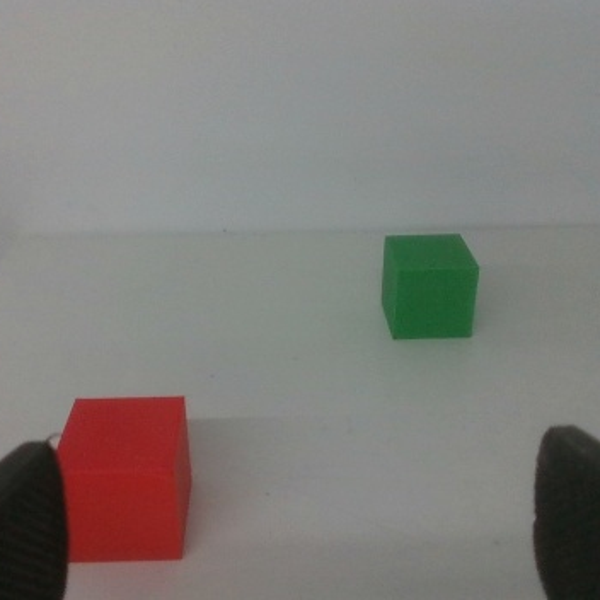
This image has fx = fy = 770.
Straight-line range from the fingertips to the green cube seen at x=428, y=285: 0.38 m.
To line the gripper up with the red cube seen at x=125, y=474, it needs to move 0.07 m left.
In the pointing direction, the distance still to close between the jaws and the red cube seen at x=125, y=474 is 0.17 m.
